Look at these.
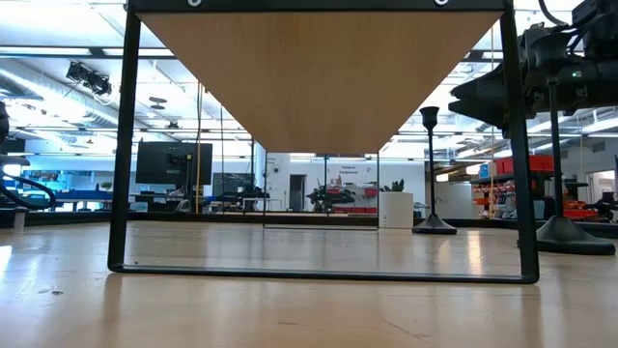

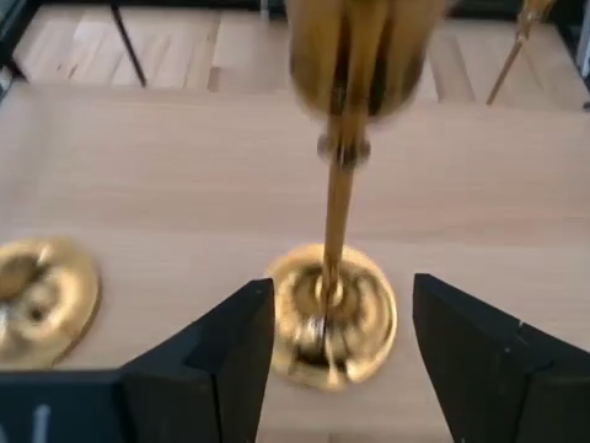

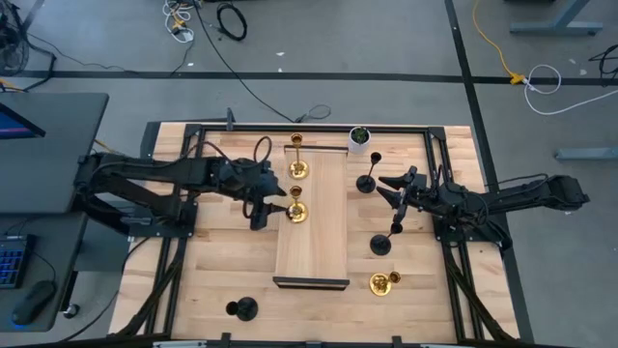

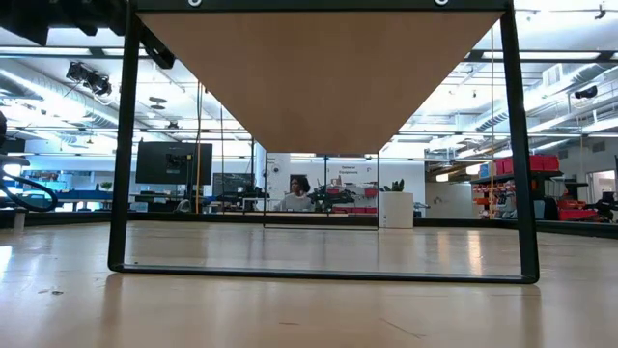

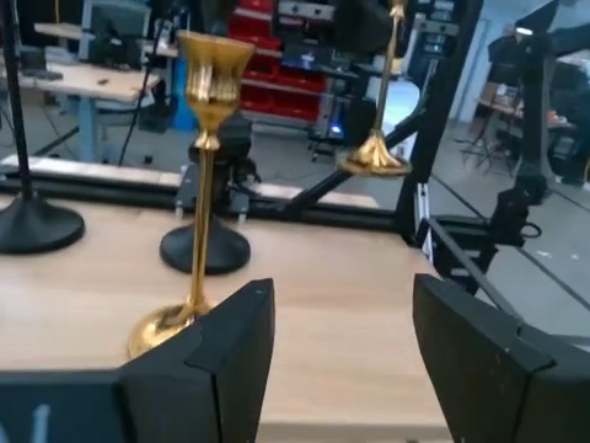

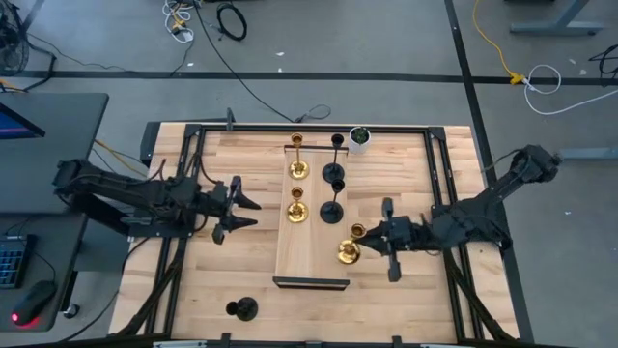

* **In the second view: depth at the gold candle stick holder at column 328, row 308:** 16.7 cm
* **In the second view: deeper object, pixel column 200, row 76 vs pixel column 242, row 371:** Pixel column 200, row 76
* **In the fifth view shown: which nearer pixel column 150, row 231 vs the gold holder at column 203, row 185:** The gold holder at column 203, row 185
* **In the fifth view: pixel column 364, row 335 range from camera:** 25.4 cm
